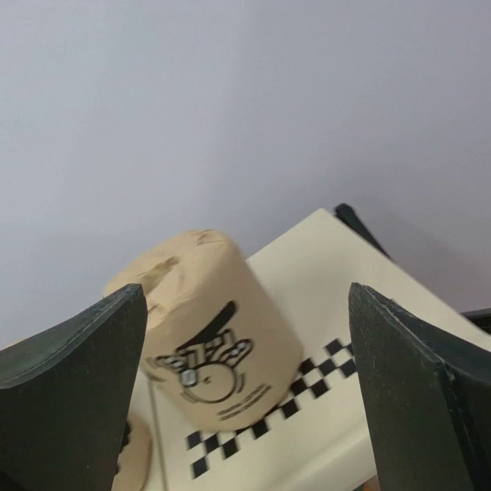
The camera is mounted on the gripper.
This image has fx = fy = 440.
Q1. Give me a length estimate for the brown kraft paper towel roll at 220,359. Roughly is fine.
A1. Approx. 141 millimetres.

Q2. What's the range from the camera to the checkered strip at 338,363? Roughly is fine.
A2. Approx. 305 millimetres.

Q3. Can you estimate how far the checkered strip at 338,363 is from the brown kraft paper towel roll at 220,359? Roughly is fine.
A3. Approx. 88 millimetres.

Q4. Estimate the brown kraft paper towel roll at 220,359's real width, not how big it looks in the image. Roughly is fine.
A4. Approx. 91 millimetres.

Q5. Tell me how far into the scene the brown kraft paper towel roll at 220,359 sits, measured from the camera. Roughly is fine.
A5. Approx. 270 millimetres.

